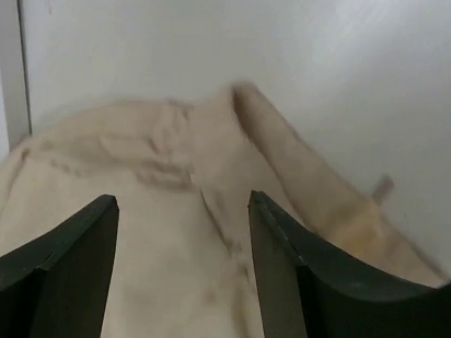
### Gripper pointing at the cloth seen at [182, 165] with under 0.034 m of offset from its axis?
No

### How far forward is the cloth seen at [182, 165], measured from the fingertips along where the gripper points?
Still 3.2 in.

